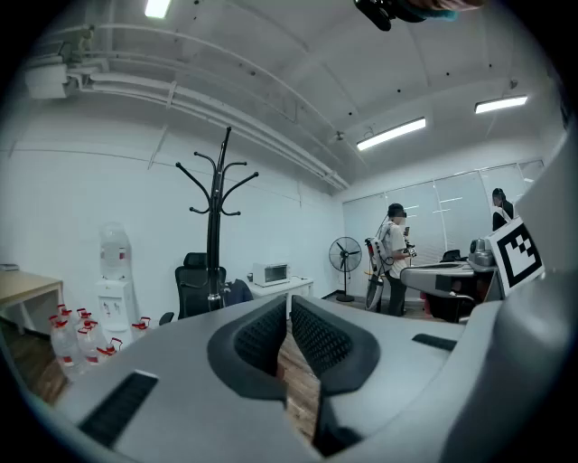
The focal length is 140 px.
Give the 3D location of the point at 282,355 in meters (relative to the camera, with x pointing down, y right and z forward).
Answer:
(1.525, -0.074, 1.311)

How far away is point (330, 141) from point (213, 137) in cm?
266.8

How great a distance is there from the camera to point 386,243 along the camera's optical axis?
1.436 metres

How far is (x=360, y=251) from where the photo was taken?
10.469 feet

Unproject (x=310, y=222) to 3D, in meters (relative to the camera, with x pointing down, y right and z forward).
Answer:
(-0.188, 0.509, 3.148)

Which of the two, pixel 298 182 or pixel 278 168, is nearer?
pixel 278 168

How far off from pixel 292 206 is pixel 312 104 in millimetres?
2214

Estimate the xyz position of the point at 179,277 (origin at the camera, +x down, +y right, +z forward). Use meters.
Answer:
(0.507, -1.172, 1.200)

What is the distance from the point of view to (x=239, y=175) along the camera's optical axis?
203.6 centimetres

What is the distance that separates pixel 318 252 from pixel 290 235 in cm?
98.9

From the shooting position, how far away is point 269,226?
7.647ft

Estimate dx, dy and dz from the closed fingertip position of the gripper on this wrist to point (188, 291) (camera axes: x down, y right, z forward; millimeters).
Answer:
(607, -1078, 1091)

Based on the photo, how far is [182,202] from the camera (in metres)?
1.424

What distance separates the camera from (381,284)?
4.556ft

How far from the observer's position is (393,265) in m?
1.366

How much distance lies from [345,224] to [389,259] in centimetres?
246.0

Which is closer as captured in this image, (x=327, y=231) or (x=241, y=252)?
(x=241, y=252)

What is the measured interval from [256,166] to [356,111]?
2561 mm

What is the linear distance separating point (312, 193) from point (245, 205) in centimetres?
191.8

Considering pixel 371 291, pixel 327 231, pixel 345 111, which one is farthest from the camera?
pixel 327 231

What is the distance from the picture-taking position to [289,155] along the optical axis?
2.308 metres

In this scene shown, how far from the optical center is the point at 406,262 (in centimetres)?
133.6

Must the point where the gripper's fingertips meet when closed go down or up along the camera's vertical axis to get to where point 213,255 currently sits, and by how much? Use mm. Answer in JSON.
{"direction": "down", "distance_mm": 58}

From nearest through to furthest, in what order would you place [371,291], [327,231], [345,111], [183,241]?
[183,241] → [371,291] → [345,111] → [327,231]

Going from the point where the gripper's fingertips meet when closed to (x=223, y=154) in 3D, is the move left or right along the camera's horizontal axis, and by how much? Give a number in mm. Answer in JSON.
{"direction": "left", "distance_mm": 339}

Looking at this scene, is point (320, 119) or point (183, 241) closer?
point (183, 241)

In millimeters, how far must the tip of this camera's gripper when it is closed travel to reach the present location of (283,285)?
1716
